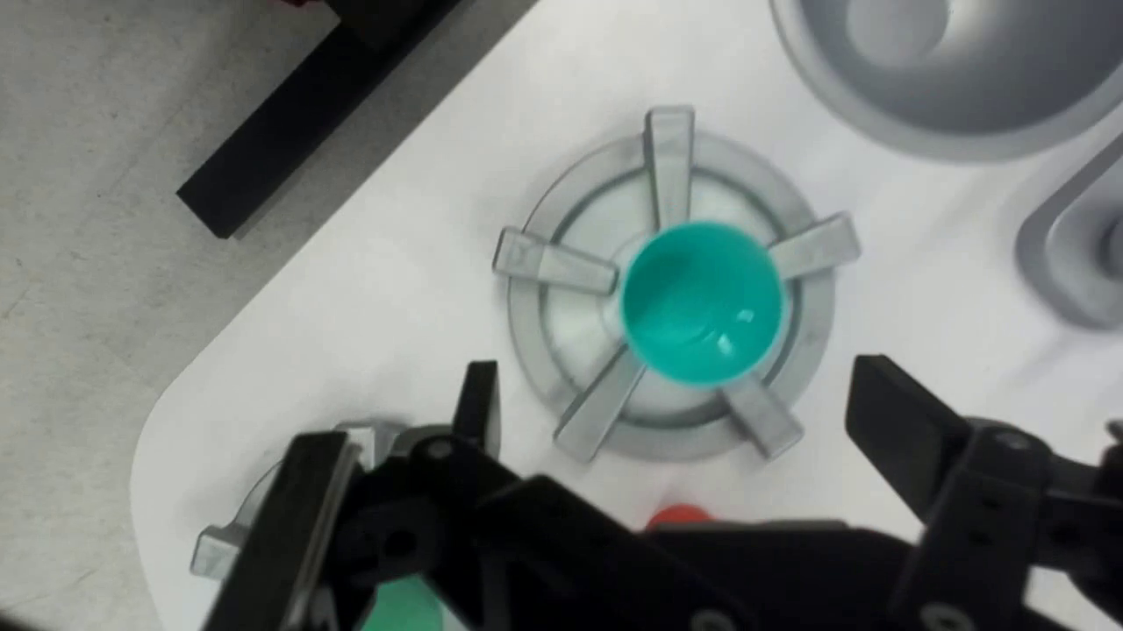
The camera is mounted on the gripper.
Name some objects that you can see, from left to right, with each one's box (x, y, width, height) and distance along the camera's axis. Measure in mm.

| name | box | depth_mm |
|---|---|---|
| black metal bar | [177, 0, 282, 238] | 670 |
| gray plastic part | [492, 227, 127, 68] | 247 |
| gray toy stove burner | [493, 106, 367, 355] | 250 |
| gray plastic part | [554, 344, 92, 118] | 257 |
| gray plastic part | [643, 106, 52, 124] | 247 |
| red round object | [646, 504, 67, 25] | 270 |
| gray plastic part | [722, 374, 82, 86] | 246 |
| gray plastic part | [769, 214, 92, 66] | 245 |
| gray bowl | [772, 0, 351, 160] | 261 |
| gray plastic part | [1016, 136, 107, 194] | 244 |

